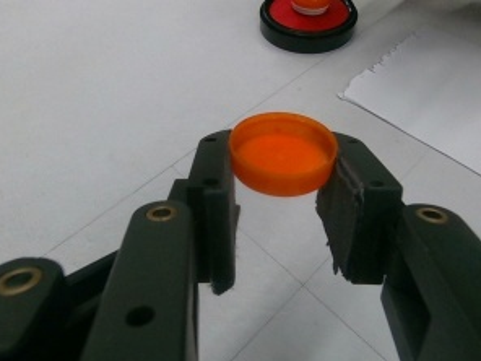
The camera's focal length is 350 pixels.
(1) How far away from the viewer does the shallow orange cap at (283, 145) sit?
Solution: 11.0 cm
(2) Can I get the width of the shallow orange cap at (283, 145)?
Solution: 3.1 cm
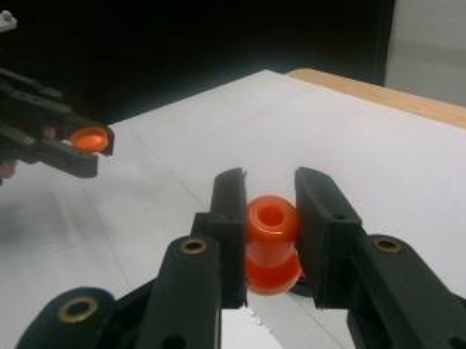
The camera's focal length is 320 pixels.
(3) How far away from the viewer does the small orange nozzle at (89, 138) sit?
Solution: 24.4 cm
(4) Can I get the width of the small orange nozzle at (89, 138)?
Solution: 2.6 cm
